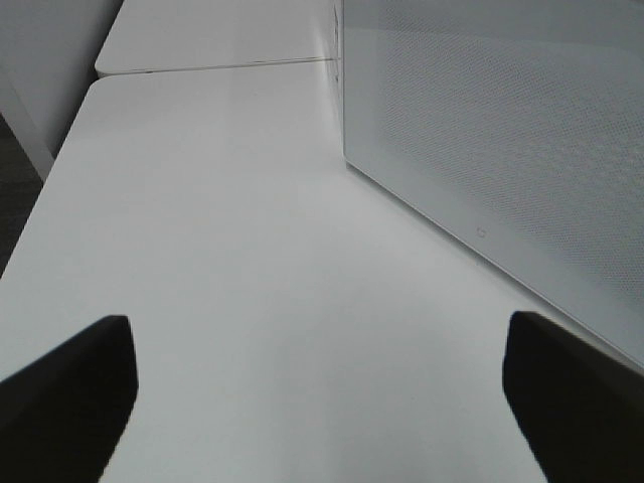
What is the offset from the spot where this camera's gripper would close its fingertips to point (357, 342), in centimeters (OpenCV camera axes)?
(2.9, 6.4, 26.7)

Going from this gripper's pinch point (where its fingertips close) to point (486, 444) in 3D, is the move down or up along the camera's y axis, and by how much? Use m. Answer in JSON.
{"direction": "down", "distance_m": 0.117}

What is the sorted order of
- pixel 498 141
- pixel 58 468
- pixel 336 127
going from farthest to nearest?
pixel 336 127 > pixel 498 141 > pixel 58 468

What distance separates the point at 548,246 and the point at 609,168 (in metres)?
0.084

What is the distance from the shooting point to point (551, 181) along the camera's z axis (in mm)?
329

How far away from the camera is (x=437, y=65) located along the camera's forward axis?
35.3 centimetres

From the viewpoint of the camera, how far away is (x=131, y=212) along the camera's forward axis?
0.501 m

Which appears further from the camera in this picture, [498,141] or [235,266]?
[235,266]

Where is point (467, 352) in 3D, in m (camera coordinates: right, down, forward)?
(0.111, 0.100, 0.377)

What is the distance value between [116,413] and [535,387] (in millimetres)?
91

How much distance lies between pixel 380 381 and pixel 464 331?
7.9 centimetres

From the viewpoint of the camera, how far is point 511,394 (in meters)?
0.118

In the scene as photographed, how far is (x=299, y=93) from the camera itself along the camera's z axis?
628 millimetres

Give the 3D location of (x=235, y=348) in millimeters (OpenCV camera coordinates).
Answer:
(-66, 101, 390)

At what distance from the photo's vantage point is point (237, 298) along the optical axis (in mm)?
422

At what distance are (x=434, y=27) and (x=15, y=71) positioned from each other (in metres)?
0.451

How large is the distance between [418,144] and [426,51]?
0.082m

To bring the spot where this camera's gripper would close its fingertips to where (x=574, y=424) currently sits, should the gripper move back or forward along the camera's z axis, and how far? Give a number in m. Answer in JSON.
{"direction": "back", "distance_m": 0.027}

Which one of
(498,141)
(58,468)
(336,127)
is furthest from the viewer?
(336,127)

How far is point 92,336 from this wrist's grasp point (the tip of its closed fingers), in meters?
0.051

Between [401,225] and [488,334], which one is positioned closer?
[488,334]

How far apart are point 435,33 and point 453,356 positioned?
0.233 meters

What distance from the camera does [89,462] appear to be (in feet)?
0.323

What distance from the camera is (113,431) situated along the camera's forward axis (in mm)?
108

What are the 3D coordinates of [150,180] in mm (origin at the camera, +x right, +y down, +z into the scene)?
(-181, -42, 532)

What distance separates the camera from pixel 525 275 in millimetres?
398

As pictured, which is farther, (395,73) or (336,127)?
(336,127)
